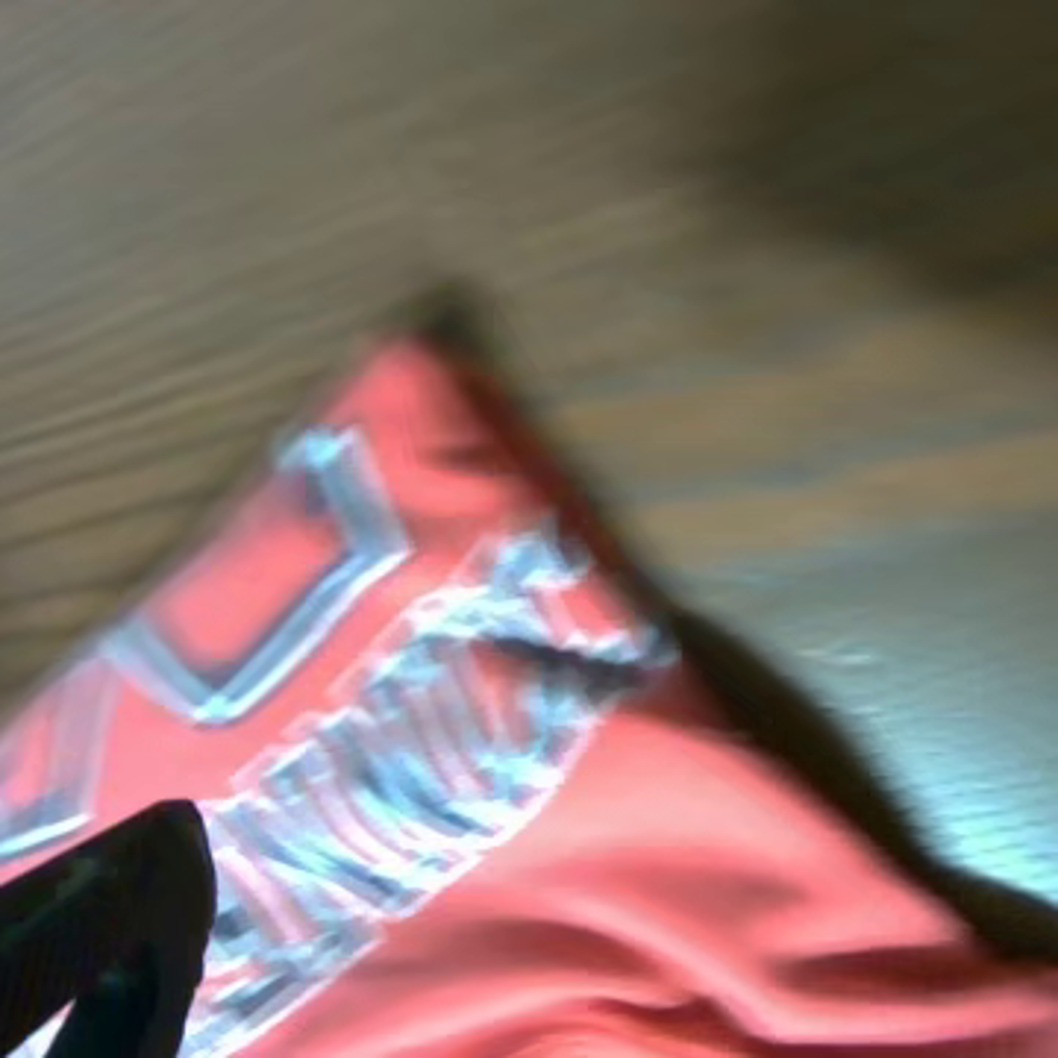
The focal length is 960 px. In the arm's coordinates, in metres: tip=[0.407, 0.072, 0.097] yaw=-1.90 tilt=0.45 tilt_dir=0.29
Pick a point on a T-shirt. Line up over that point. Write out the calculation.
T-shirt: pixel (536, 877)
Where the gripper would land: (814, 661)
Gap right in the image ≈ -0.055 m
Gap up in the image ≈ -0.046 m
Image right, in the arm's axes = (cos(yaw), sin(yaw)) = (cos(-1.90), sin(-1.90)) = (-0.323, -0.946)
Image up, in the arm's axes = (-sin(yaw), cos(yaw)) = (0.946, -0.323)
Move = gap right × image right + gap up × image up = -0.055 × (-0.323, -0.946) + (-0.046) × (0.946, -0.323) = (-0.026, 0.067) m
Target = tip + move = (0.407, 0.072) + (-0.026, 0.067) = (0.381, 0.139) m
Distance to move = √((-0.026)² + 0.067²) = 0.072 m
Lined up to begin with (within 0.02 m)? 0.072 ≥ 0.02, so no
